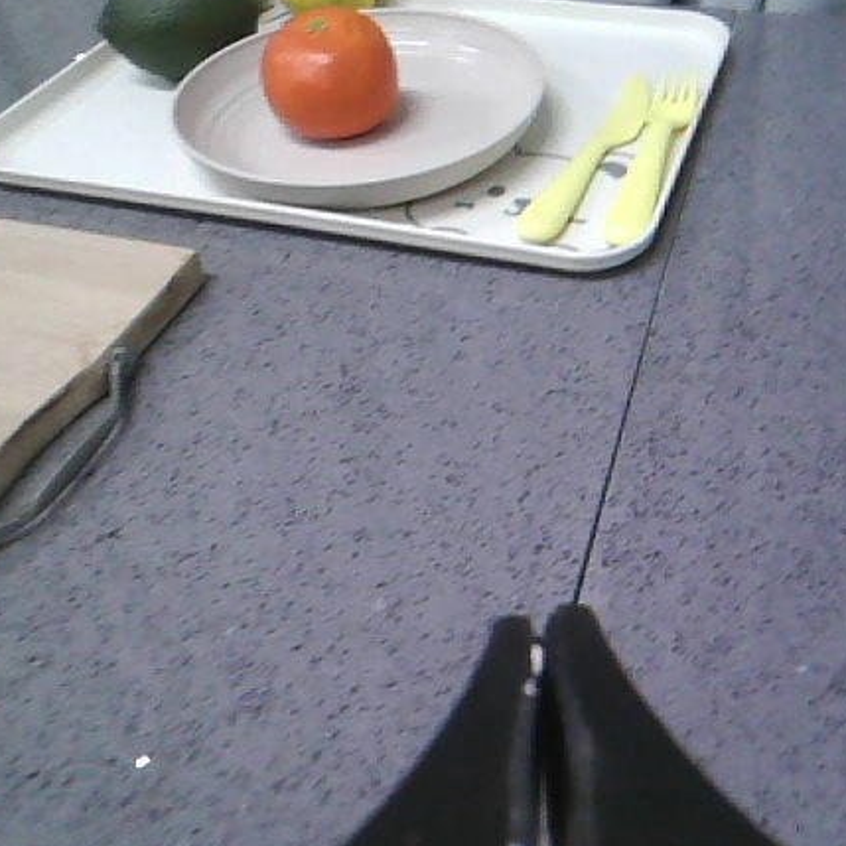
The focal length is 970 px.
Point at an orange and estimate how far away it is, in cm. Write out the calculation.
Pixel: (330, 66)
Edge pixels: (263, 72), (397, 72)
Size in the image = 397 − 263 = 134 px
True size ≈ 6.8 cm
Distance = focal length × true size / size in the image = 970 × 6.8 / 134 = 49.2 cm
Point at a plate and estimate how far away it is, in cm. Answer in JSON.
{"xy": [470, 77], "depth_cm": 58.5}
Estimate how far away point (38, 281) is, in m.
0.43
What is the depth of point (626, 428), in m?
0.38
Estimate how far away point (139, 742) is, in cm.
28.8
